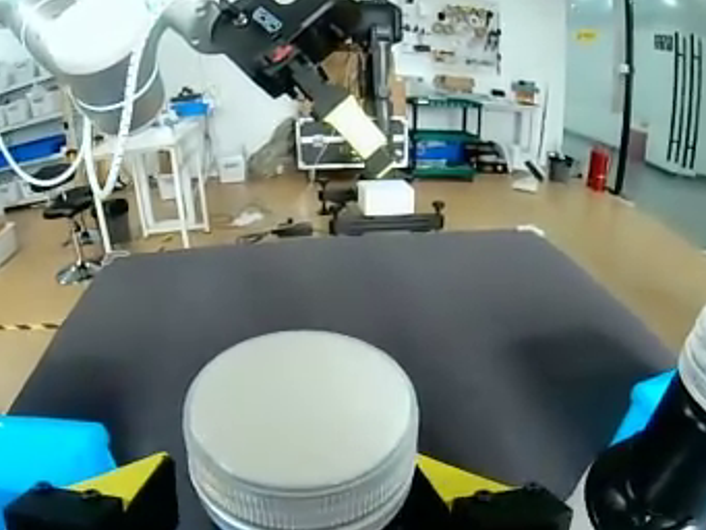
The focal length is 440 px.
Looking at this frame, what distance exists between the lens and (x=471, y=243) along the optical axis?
63.6 centimetres

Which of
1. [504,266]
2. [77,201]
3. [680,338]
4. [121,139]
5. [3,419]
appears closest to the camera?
[3,419]

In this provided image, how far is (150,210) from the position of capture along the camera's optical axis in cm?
263.7

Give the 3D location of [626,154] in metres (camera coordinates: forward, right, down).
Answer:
(3.538, 2.642, -1.116)

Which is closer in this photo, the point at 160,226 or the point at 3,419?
the point at 3,419

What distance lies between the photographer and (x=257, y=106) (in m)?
3.840

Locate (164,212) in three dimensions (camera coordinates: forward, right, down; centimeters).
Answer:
(280.4, -128.0, -38.4)

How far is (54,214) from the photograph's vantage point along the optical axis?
2028mm

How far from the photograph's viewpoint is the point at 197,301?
1.549ft

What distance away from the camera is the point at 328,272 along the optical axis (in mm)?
540

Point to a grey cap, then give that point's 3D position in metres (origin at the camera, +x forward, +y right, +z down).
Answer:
(299, 437), at (0.070, -0.009, 0.029)

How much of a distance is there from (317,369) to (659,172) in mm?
4249

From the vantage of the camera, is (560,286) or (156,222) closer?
(560,286)

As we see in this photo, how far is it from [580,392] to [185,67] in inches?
163.65

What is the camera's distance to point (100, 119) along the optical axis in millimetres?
401

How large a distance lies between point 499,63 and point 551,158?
1.118m

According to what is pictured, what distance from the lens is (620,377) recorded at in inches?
14.09

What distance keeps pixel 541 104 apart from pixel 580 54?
773 mm
